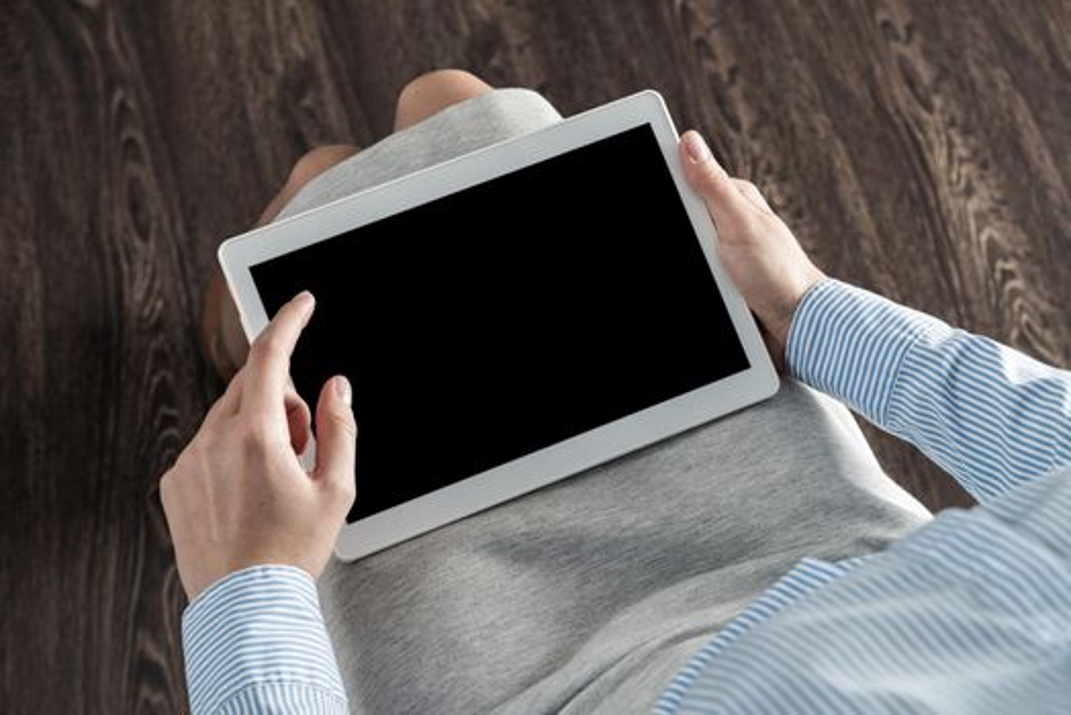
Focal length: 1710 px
The straight-line distance between the tablet computer near (x=509, y=317) and the shirt cuff near (x=853, y=344) is 7.0 inches.
Measured across, the shirt cuff near (x=853, y=344) comes to 2.4 inches.
The tablet computer near (x=509, y=317) measures 9.0 inches across.
